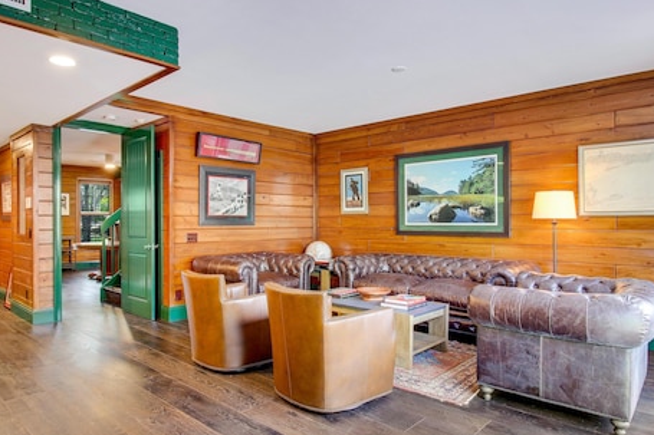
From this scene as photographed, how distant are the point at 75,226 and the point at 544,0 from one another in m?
10.9

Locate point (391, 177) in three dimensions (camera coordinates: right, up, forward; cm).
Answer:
(90, 56, 640)

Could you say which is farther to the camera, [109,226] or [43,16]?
[109,226]

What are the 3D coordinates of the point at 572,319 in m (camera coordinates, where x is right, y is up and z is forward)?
(1.42, -0.60, 2.66)

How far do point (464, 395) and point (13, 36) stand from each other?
377 cm

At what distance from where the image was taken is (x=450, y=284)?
4946 millimetres

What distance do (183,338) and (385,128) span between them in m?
3.95

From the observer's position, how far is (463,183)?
5.74 m

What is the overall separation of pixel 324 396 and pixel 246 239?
3.71 metres

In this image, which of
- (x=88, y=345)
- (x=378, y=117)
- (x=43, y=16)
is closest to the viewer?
(x=43, y=16)

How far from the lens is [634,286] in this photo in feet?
10.3

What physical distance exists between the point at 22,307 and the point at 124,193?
195 cm

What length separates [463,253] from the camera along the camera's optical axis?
18.8ft

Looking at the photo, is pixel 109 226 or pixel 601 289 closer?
pixel 601 289

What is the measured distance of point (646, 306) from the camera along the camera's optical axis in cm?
259

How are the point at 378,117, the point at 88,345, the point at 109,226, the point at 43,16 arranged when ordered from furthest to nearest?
the point at 109,226
the point at 378,117
the point at 88,345
the point at 43,16

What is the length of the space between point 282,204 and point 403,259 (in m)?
2.04

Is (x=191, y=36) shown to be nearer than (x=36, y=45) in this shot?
No

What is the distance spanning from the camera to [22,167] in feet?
18.8

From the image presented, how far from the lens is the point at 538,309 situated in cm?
277

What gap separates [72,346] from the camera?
13.8 feet

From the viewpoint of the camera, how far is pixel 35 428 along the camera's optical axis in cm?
255

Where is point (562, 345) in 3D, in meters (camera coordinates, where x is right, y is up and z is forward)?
(1.42, -0.78, 2.77)
